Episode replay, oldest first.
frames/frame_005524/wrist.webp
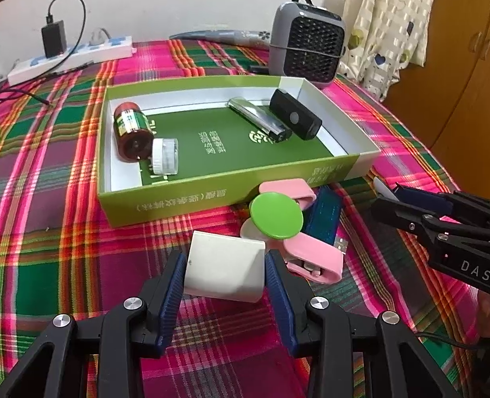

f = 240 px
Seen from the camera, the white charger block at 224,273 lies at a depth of 12cm.
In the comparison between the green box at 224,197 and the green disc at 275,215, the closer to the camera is the green disc.
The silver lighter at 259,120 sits 24cm from the camera.
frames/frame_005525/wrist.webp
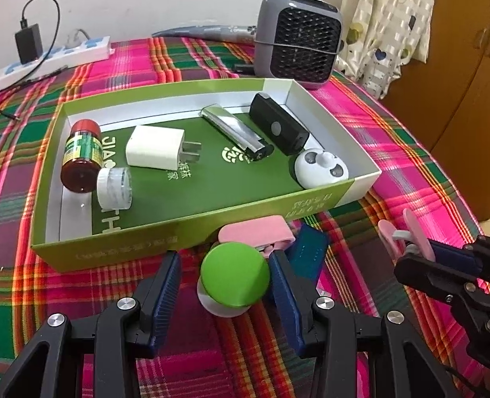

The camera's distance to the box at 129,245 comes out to 11cm.
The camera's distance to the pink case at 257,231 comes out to 14cm.
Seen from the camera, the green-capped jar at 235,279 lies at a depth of 11cm.
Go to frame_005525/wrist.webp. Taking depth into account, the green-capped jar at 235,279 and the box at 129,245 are 6cm apart.
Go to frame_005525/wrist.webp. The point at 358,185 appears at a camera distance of 17cm.
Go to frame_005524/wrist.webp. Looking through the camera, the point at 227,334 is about 12cm away.
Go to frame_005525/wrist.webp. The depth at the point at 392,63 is 71cm.
